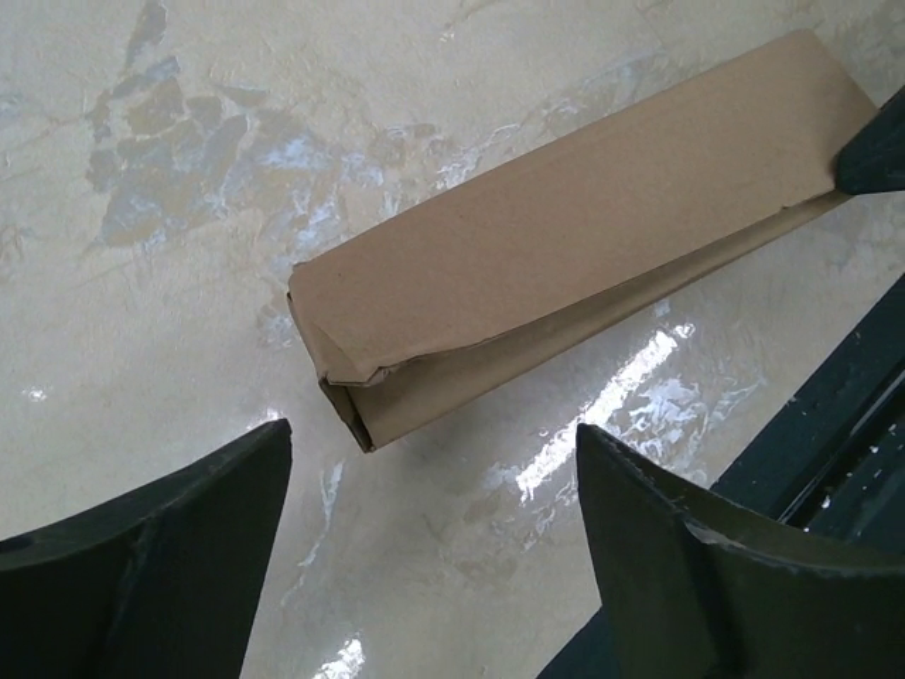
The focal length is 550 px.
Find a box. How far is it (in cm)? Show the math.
Location: (488, 279)
Opposite edges: (316, 367), (862, 93)
Apparent span = √((862 - 316)² + (367 - 93)²) = 611 px
True span ≈ 17.6 cm
Distance = focal length × true span / apparent span = 550 × 17.6 / 611 = 15.8 cm
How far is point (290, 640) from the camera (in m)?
0.229
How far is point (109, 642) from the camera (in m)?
0.072
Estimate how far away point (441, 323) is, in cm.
14.5
